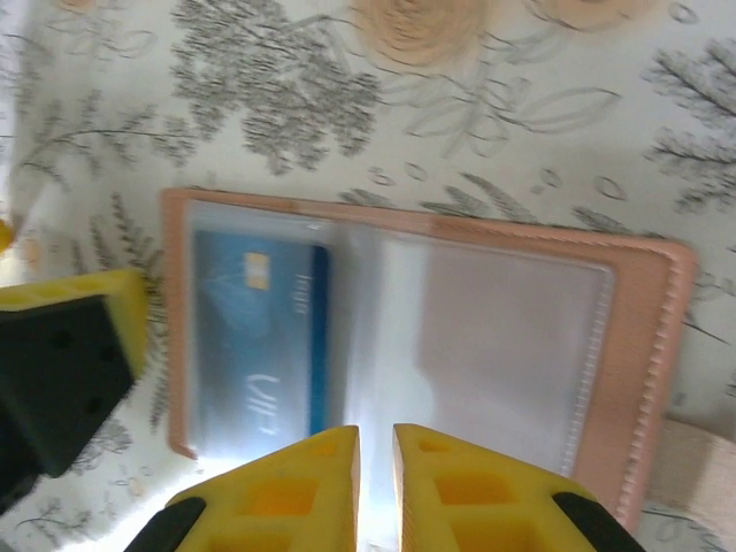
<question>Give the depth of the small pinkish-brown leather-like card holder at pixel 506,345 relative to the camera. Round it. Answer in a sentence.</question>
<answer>The small pinkish-brown leather-like card holder at pixel 506,345 is at a depth of 0.12 metres.</answer>
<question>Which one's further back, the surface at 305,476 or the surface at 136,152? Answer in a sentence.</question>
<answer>Seen from the camera, of the surface at 305,476 and the surface at 136,152 the further one is the surface at 136,152.</answer>
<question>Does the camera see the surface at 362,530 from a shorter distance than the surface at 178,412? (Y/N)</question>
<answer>Y</answer>
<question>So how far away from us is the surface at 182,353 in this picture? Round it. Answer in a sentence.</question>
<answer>Relative to the camera, the surface at 182,353 sits at a depth of 0.18 metres.</answer>
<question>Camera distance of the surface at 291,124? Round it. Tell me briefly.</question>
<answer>The surface at 291,124 sits 0.14 metres from the camera.</answer>
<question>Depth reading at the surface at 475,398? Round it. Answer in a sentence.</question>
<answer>The camera sees the surface at 475,398 at a depth of 0.12 metres.</answer>
